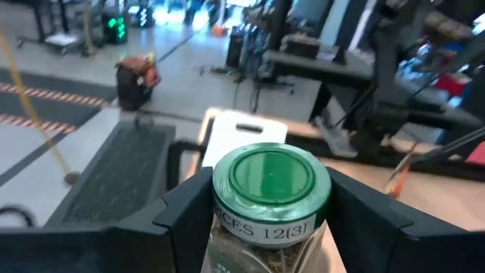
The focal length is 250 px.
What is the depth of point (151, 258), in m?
0.05
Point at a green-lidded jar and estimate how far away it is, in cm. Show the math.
Location: (271, 178)
Endpoints: (214, 195), (329, 195)
Apparent size = 329 - 214 = 115 px
Actual size ≈ 3.8 cm
Distance from the camera = focal length · actual size / apparent size = 250 · 3.8 / 115 = 8.3 cm
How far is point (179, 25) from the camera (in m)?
5.40
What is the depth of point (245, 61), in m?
3.86
